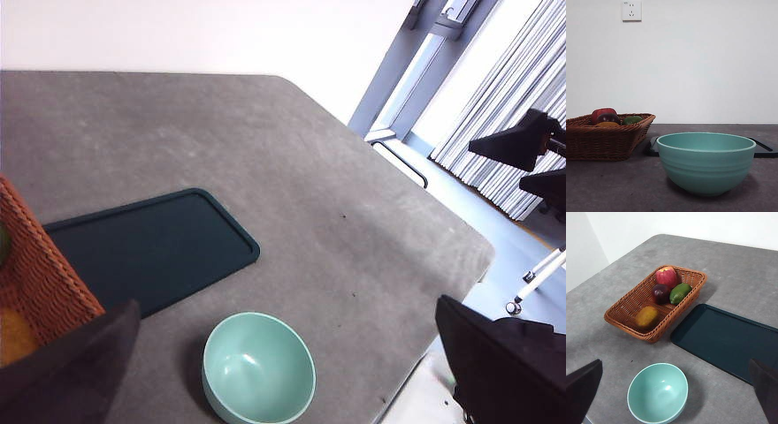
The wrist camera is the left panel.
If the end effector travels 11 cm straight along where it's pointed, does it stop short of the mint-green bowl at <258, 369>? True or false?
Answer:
True.
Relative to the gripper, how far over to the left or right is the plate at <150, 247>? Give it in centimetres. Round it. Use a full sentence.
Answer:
Laterally, the plate at <150, 247> lies away from the gripper tips by 18 cm left.
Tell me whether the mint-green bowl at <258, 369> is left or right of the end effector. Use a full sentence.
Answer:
The mint-green bowl at <258, 369> is positioned to the gripper's left.
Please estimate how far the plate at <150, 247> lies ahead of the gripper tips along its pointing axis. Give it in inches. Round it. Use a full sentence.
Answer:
In the pointing direction, the distance still to close between the jaws and the plate at <150, 247> is 15 in.
